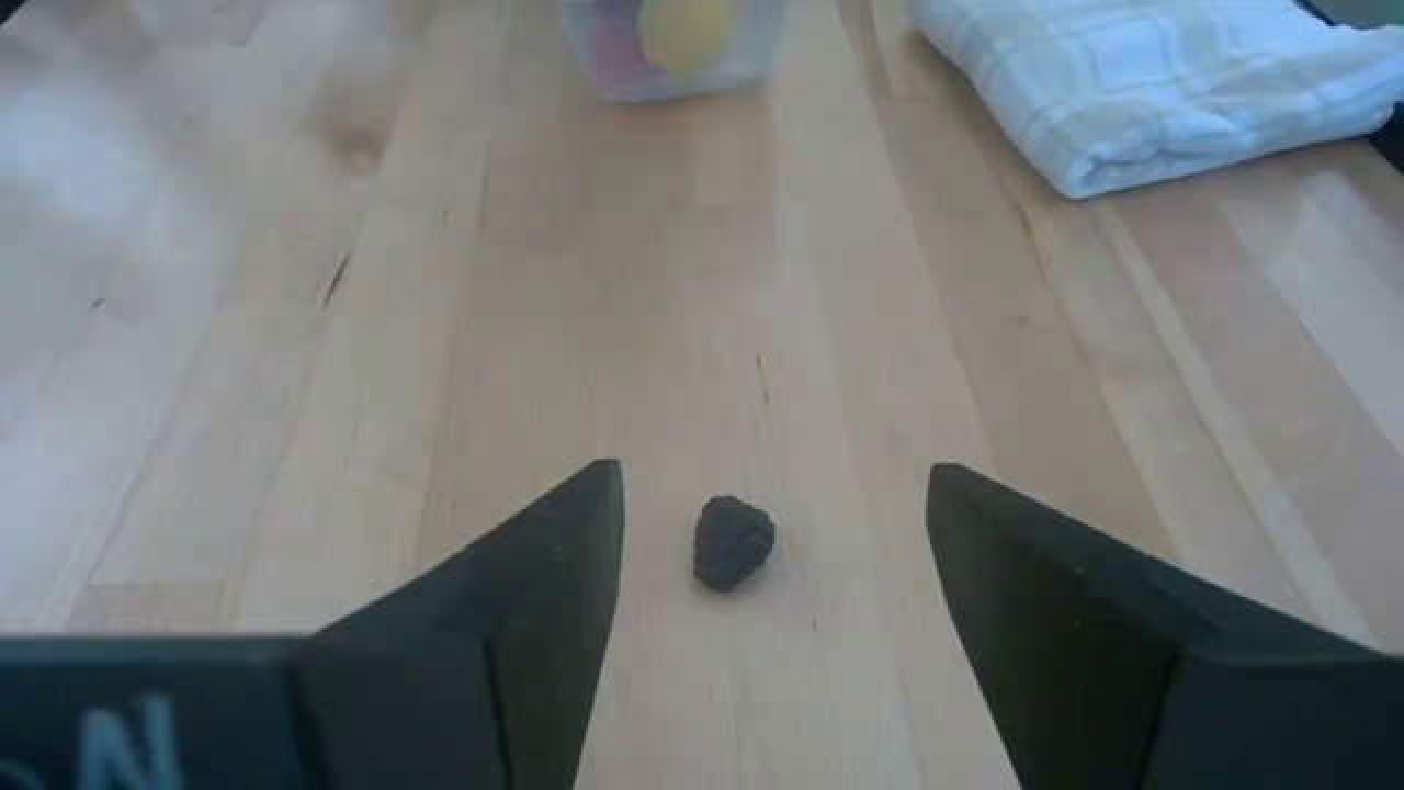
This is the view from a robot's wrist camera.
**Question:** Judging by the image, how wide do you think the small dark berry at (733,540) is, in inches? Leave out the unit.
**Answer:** 0.9

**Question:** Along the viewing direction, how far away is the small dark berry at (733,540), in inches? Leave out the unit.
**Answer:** 8.2

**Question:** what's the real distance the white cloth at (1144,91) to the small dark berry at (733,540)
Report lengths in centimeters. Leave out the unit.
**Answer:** 27.0

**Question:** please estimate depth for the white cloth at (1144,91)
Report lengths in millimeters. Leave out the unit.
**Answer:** 307

